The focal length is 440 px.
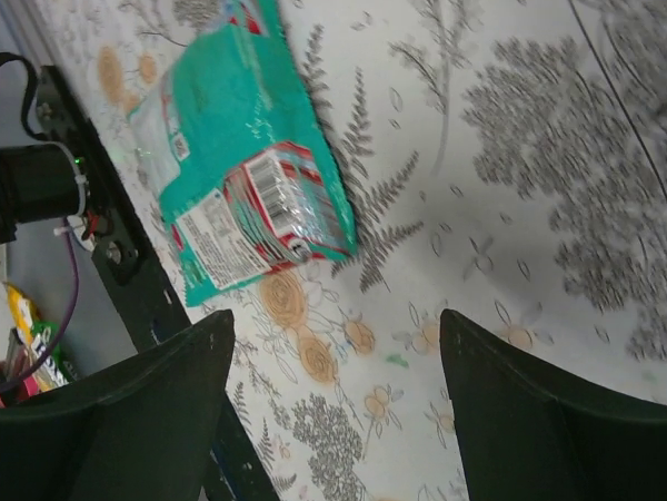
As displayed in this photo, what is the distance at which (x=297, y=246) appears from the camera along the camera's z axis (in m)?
0.200

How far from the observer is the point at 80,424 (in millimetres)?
62

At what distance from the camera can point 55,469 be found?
0.057 metres

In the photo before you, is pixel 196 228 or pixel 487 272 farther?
pixel 196 228

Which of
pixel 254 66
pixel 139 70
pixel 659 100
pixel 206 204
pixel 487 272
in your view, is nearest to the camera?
pixel 659 100

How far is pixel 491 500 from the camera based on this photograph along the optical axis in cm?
9.6

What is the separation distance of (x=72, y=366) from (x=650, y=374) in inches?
25.69

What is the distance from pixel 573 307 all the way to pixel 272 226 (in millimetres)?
128

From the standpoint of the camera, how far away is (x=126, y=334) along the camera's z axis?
0.433 metres

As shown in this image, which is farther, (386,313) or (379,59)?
(386,313)

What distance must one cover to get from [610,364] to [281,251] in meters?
0.140

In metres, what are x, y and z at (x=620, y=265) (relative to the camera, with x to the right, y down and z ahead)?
(0.091, 0.005, 0.136)

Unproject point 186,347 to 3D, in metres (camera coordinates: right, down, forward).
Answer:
(-0.035, 0.023, 0.105)

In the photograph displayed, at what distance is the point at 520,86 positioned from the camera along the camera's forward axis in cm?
14.3

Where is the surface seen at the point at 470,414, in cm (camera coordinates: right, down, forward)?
(3.6, 4.3, 11.2)

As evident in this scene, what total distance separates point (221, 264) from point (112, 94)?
0.176 m

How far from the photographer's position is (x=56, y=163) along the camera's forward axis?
1.179ft

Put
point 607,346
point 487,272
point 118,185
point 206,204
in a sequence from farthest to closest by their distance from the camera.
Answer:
point 118,185
point 206,204
point 487,272
point 607,346

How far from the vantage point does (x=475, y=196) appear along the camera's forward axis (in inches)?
6.40

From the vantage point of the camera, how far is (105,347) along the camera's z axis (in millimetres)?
487

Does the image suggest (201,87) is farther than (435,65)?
Yes

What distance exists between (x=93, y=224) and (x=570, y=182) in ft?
1.259

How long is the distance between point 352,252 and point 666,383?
0.123m
